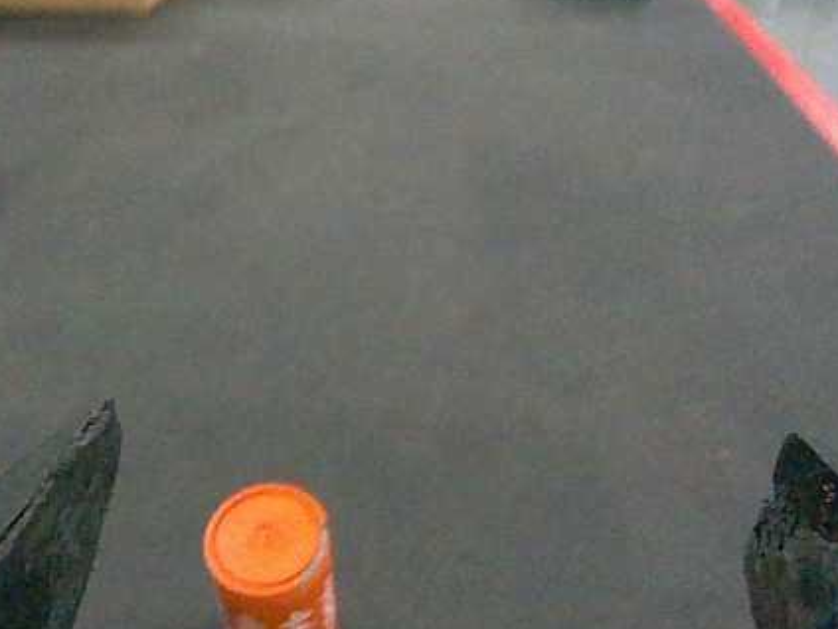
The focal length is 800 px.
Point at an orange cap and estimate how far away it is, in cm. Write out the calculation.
Pixel: (271, 592)
Edges: (220, 603), (334, 583)
Size in pixels = sqrt((334 - 220)^2 + (603 - 583)^2) = 116 px
Physical size ≈ 4.3 cm
Distance from the camera = focal length * physical size / size in pixels = 800 * 4.3 / 116 = 29.7 cm
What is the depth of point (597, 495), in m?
0.404
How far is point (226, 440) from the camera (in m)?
0.442
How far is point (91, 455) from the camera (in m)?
0.093
